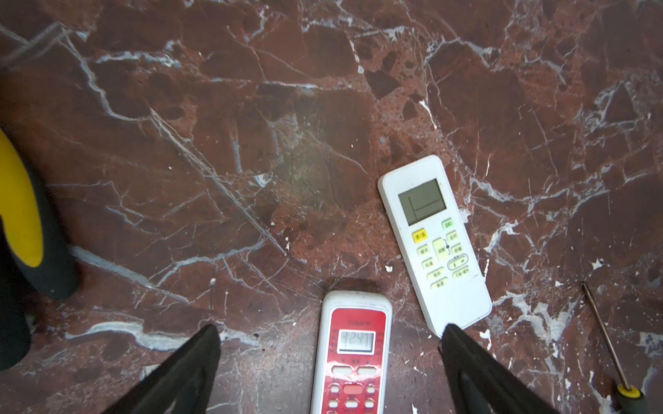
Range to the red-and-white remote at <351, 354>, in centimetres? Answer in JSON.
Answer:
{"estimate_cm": 17.2}
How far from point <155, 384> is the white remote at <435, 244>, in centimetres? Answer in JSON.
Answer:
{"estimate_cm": 17.9}
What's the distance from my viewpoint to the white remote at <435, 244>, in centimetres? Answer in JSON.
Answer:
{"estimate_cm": 18.4}
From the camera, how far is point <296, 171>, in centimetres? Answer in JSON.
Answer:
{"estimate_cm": 18.5}
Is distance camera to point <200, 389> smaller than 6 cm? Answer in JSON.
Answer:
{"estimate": false}
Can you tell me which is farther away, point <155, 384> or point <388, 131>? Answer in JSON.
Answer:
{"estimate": "point <388, 131>"}
